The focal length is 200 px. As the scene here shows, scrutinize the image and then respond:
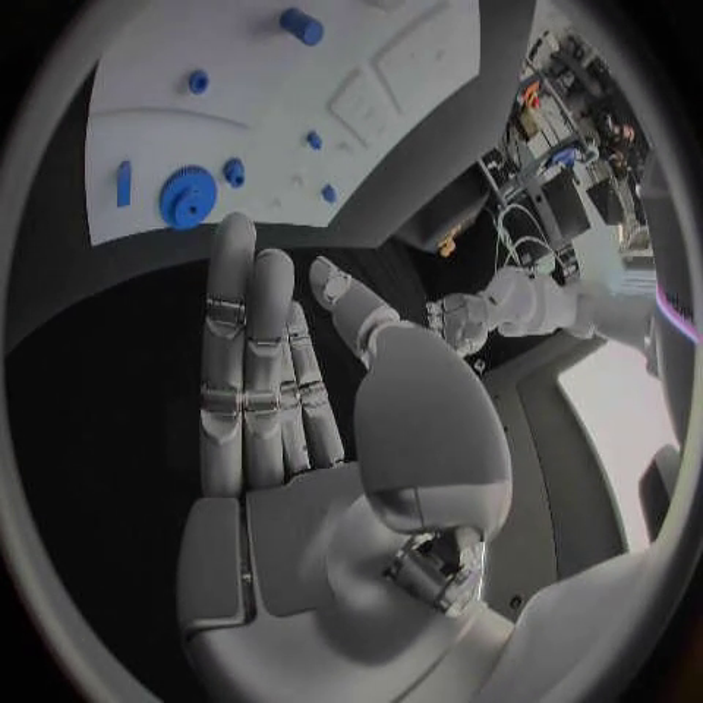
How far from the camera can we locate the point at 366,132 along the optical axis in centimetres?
20.4

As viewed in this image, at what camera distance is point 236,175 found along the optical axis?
0.146 m

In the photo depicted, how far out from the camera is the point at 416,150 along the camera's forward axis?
306 mm

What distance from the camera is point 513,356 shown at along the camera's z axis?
1.981 meters

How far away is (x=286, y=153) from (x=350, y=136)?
93mm

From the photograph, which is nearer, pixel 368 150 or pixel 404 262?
pixel 368 150

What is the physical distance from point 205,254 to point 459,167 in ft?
2.272

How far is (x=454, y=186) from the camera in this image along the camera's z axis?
37.67 inches

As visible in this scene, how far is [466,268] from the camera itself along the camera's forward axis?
233.8cm

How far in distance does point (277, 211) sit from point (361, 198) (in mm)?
202

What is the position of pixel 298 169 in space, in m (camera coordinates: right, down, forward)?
(-0.062, -0.189, 0.211)

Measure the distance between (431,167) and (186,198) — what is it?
1.714 feet

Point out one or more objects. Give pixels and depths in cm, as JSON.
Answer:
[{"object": "disc", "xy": [186, 198], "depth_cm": 12.5}]

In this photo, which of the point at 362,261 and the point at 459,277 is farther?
the point at 459,277

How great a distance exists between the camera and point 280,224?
29.8 centimetres

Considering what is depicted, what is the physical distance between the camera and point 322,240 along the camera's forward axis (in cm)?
44.6

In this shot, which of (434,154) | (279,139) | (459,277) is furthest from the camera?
(459,277)

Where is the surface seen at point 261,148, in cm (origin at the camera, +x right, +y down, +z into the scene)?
(-8.9, -17.1, 15.4)
